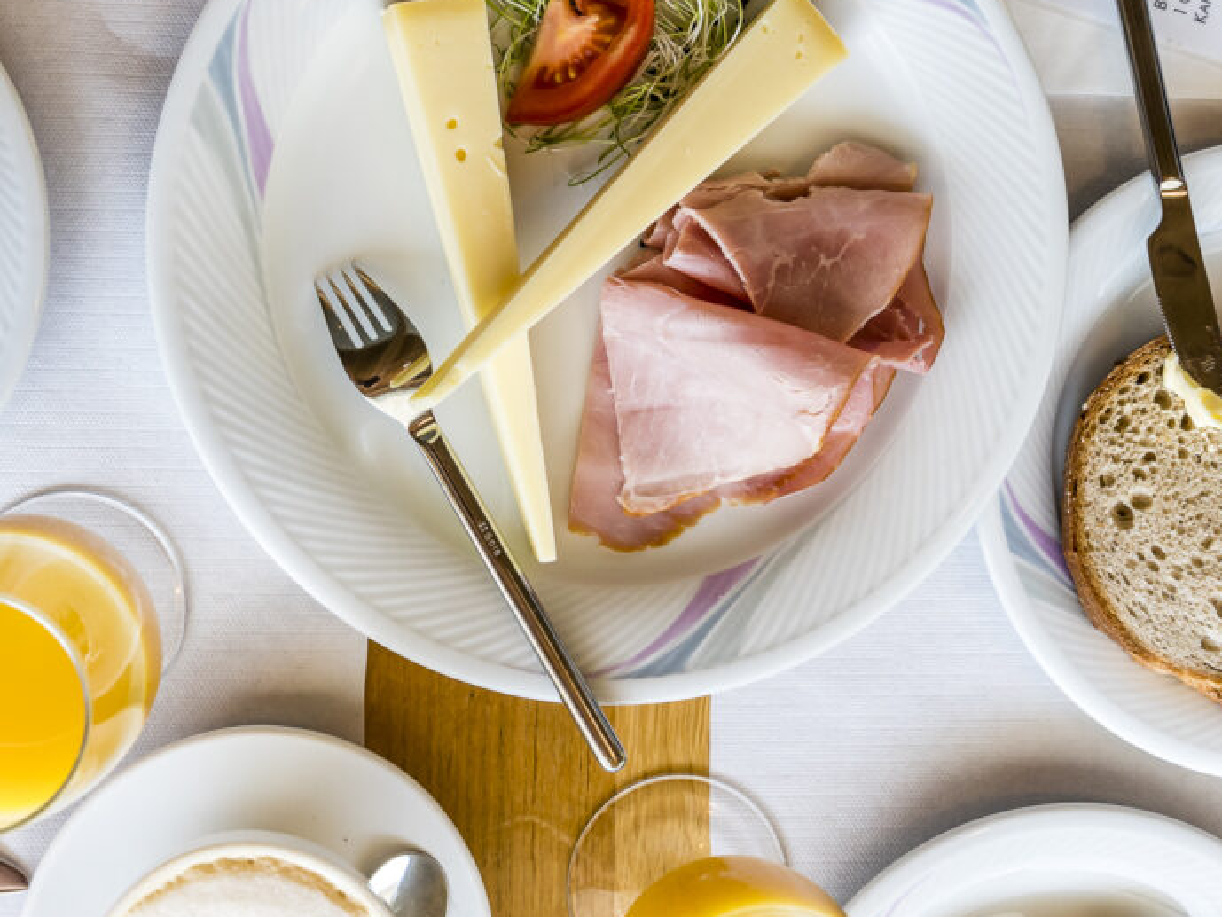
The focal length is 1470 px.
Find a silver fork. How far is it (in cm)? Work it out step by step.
Location: (391, 391)
Edges: (336, 268), (618, 767)
Size in pixels = √((618 − 336)² + (767 − 268)²) = 573 px
True size ≈ 17.6 cm
Depth = focal length × true size ÷ size in pixels = 1470 × 17.6 ÷ 573 = 45.2 cm
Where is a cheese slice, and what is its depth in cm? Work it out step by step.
Location: (474, 217)
Edges: (428, 0), (547, 561)
Size in pixels = √((547 − 428)² + (561 − 0)²) = 573 px
True size ≈ 17.2 cm
Depth = focal length × true size ÷ size in pixels = 1470 × 17.2 ÷ 573 = 44.1 cm
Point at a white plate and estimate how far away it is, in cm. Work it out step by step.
Location: (353, 190)
Edges: (149, 203), (1056, 286)
Size in pixels = √((1056 − 149)² + (286 − 203)²) = 911 px
True size ≈ 28.1 cm
Depth = focal length × true size ÷ size in pixels = 1470 × 28.1 ÷ 911 = 45.3 cm
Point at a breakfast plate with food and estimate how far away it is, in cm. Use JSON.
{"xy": [609, 227], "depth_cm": 43.9}
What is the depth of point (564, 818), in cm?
47.8
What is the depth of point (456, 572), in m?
0.459
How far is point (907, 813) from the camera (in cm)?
48.3
